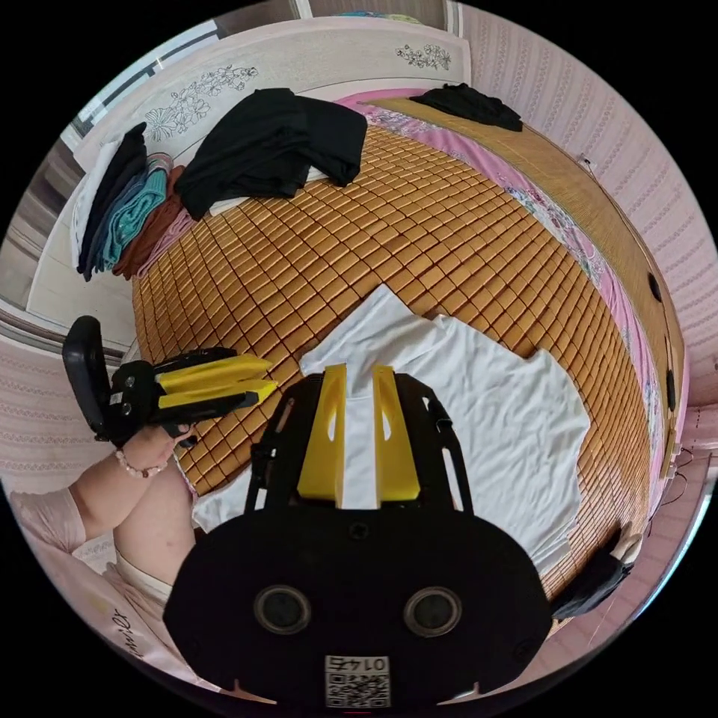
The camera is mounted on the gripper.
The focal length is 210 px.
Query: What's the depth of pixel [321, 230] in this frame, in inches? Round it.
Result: 11 inches
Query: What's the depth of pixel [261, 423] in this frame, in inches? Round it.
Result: 9 inches
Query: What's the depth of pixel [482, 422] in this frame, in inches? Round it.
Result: 8 inches
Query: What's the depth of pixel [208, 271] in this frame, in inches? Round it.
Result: 11 inches
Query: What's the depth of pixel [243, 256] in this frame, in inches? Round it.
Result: 11 inches
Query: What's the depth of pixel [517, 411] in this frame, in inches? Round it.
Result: 8 inches
